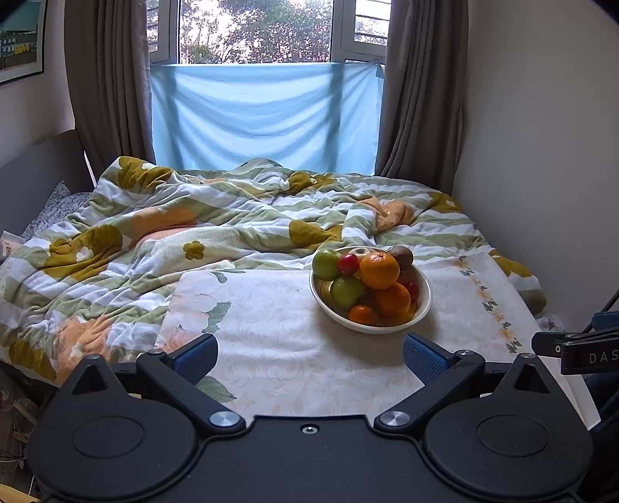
Q1. The spot at pixel (492, 56) and the spot at pixel (353, 128): which one is nearer to the camera?
A: the spot at pixel (492, 56)
B: the spot at pixel (353, 128)
A1. A: the spot at pixel (492, 56)

Q2. depth of the spot at pixel (335, 179)
A: 0.595 m
B: 0.295 m
C: 1.199 m
D: 0.146 m
A2. C: 1.199 m

Q3. farther from camera: the spot at pixel (377, 119) than the spot at pixel (308, 363)?
A: Yes
B: No
A3. A: Yes

Q4. What is the direct line distance between the spot at pixel (492, 56) and the spot at pixel (308, 363)?
A: 0.660 m
B: 1.411 m
C: 0.965 m
D: 0.451 m
A4. B: 1.411 m

Q5. does the spot at pixel (102, 367) sit further than 0.2 m away from the lens
A: Yes
B: No
A5. B: No

